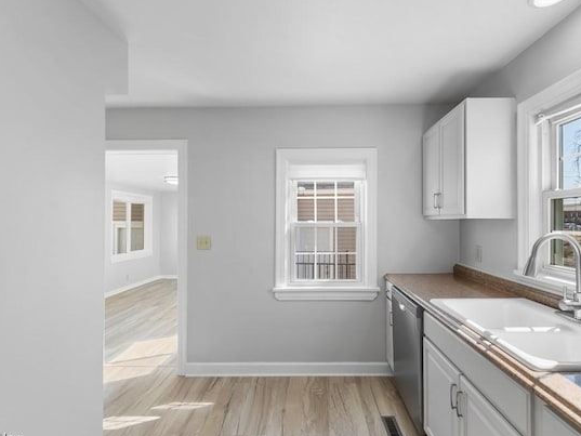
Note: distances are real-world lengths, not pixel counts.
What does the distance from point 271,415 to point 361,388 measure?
805 millimetres

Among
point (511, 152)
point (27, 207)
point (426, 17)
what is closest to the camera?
point (27, 207)

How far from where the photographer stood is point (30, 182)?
136 centimetres

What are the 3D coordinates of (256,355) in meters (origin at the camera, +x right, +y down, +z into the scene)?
(-0.30, 1.25, 3.16)

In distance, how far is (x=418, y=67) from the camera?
235 cm

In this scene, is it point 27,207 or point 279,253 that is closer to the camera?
point 27,207

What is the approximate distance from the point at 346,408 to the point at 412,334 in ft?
2.76

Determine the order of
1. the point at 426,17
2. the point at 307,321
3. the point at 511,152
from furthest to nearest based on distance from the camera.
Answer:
the point at 307,321
the point at 511,152
the point at 426,17

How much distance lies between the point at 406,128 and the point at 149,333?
3.86 m

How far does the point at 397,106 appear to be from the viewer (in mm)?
3101

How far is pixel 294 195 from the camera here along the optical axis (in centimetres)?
332

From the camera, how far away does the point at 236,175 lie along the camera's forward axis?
3.20 m

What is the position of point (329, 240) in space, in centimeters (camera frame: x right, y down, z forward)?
(38, 22, 332)

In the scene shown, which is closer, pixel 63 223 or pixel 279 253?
pixel 63 223

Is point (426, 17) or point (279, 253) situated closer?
point (426, 17)

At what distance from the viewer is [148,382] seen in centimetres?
308

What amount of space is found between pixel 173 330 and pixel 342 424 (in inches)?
114

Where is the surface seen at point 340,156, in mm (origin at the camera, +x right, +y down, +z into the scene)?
(458, -560, 3139)

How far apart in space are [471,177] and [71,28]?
7.57 feet

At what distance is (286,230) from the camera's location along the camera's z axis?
321 centimetres

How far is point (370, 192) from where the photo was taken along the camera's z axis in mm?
3122

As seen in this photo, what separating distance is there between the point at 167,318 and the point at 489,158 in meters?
4.70

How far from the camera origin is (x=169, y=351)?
12.5 feet
